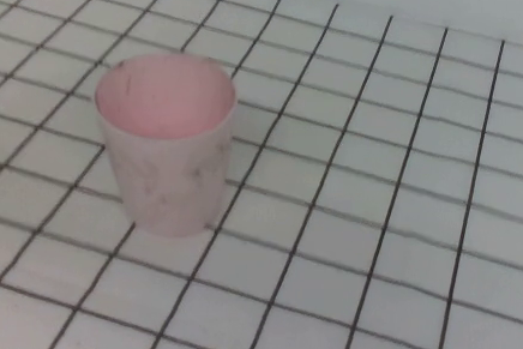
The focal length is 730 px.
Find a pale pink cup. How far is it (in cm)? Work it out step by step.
Position in the image: (164, 104)
Opposite edges: (166, 54), (166, 235)
Span in pixels = 235 - 54 = 181 px
True span ≈ 10.4 cm
Distance = focal length · true span / span in pixels = 730 · 10.4 / 181 = 41.9 cm
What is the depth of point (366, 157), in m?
0.49
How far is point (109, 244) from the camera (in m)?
0.42
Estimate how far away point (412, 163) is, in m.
0.49
